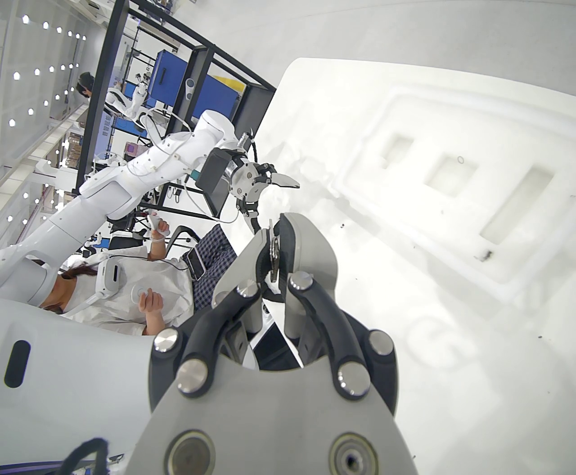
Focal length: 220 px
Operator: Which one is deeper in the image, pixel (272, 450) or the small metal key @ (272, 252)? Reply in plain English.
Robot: I'd go with the small metal key @ (272, 252).
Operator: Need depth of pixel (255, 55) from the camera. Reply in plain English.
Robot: Depth: 2135 millimetres.
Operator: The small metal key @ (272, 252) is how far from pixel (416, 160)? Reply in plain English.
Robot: 315 millimetres or so.
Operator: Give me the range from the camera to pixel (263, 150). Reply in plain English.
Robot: I'd say 661 millimetres.
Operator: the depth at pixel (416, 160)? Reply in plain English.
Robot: Depth: 317 millimetres.
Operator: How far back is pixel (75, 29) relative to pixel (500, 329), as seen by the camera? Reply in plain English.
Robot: My estimate is 3340 millimetres.
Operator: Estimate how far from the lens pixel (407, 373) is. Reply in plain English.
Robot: It's roughly 307 millimetres from the lens.
